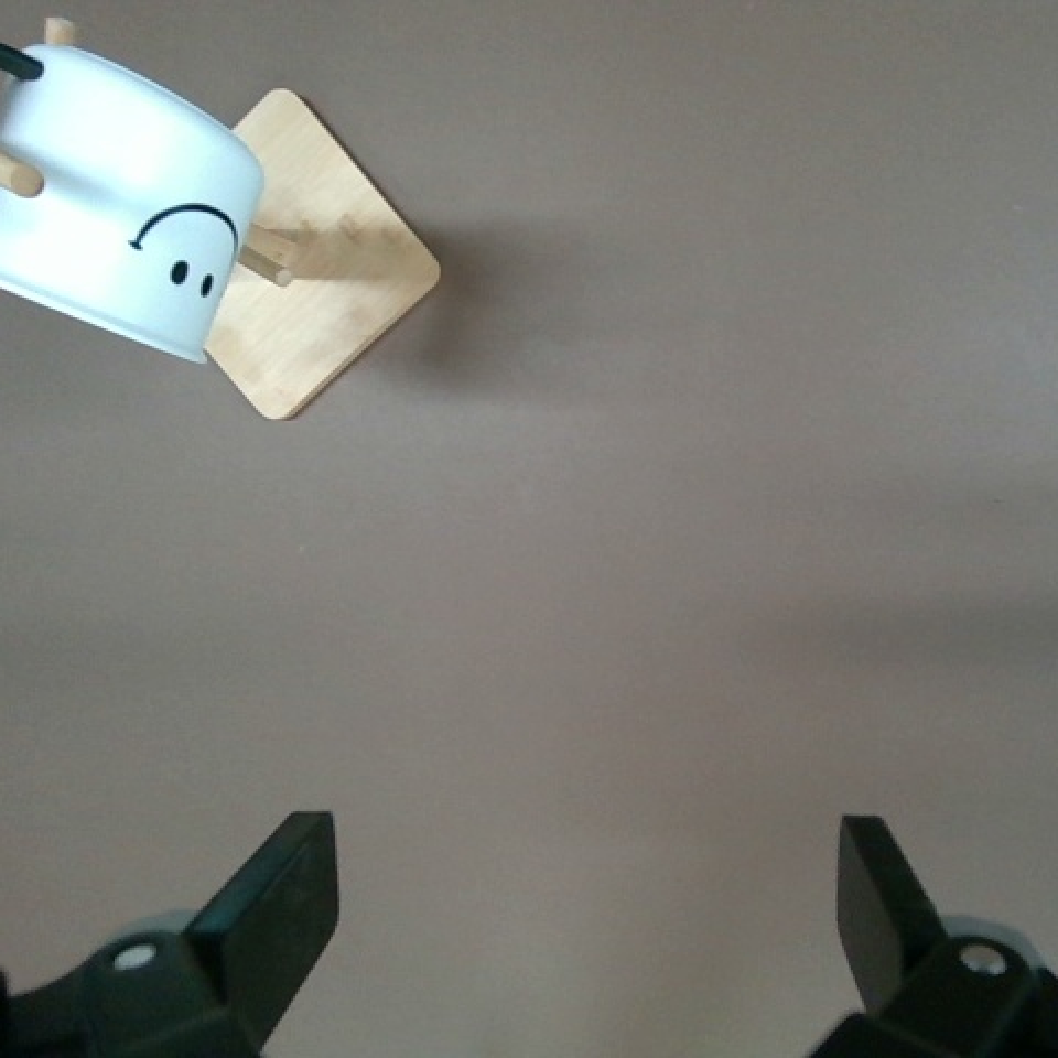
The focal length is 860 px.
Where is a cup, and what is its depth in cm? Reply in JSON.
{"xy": [128, 243], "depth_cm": 30.1}
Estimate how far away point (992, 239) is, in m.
0.55
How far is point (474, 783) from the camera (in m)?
0.62
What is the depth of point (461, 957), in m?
0.64
